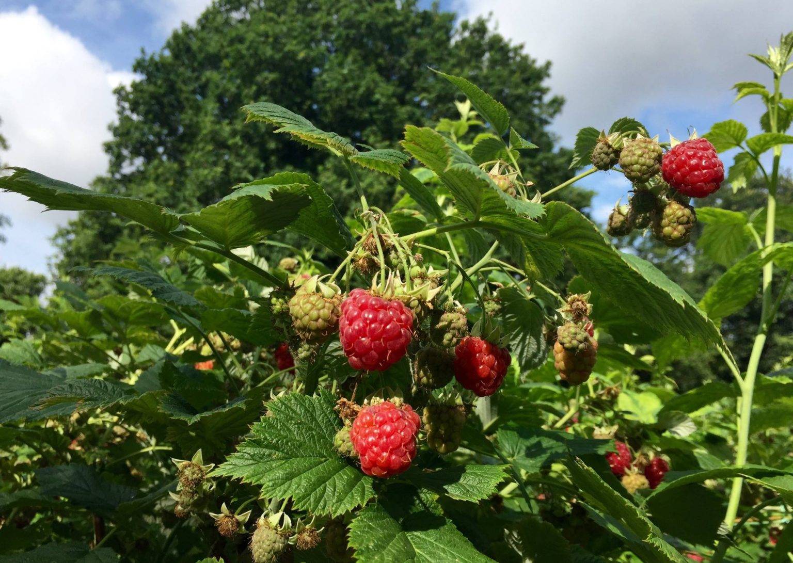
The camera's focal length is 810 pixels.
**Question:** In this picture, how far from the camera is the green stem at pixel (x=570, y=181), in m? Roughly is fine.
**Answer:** about 0.26 m

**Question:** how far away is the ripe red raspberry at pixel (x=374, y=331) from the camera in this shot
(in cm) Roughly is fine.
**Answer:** about 20 cm

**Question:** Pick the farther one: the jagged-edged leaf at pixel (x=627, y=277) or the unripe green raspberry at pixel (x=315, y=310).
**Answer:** the jagged-edged leaf

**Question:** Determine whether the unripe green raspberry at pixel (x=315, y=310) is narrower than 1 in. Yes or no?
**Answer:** yes

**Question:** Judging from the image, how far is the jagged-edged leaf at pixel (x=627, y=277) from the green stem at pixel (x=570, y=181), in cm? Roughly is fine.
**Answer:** about 4 cm

